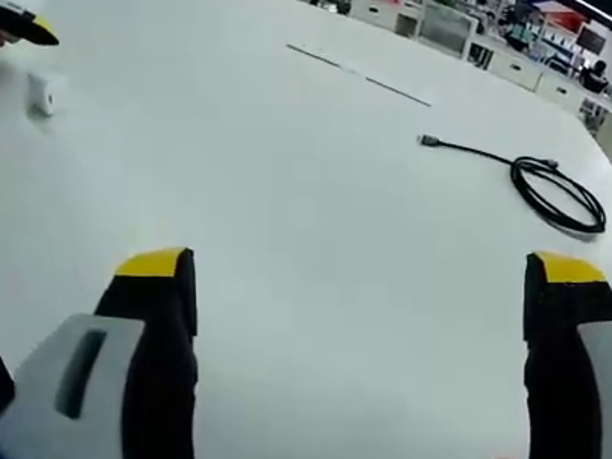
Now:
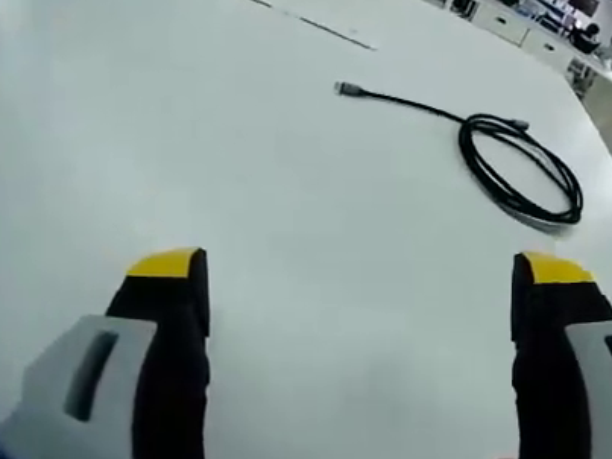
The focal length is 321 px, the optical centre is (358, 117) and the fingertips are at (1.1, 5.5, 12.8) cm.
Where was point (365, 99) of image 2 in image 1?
[438, 149]
